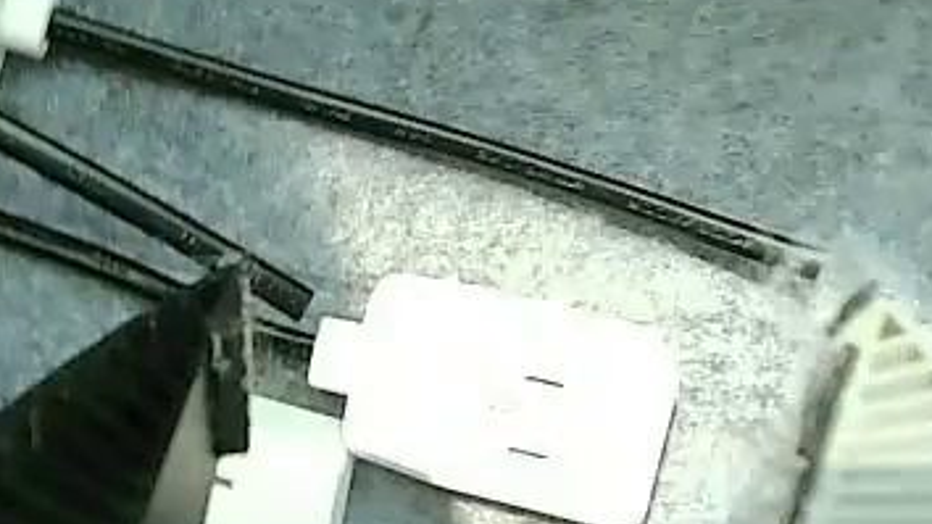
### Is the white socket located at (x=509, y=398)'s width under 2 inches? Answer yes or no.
yes

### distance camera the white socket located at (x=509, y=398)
The camera is 198 millimetres from the white socket located at (x=509, y=398).

